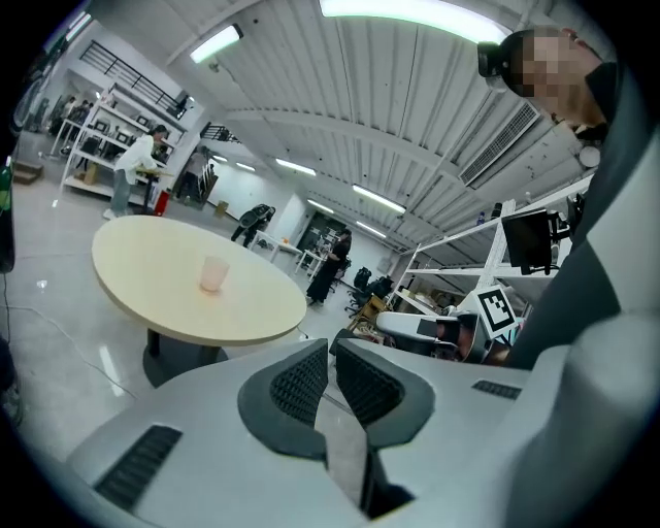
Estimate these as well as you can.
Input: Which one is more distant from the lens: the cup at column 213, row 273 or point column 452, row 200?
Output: point column 452, row 200
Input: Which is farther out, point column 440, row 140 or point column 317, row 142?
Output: point column 317, row 142
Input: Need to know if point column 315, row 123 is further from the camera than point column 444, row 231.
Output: no
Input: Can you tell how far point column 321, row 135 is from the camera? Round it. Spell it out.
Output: eight feet
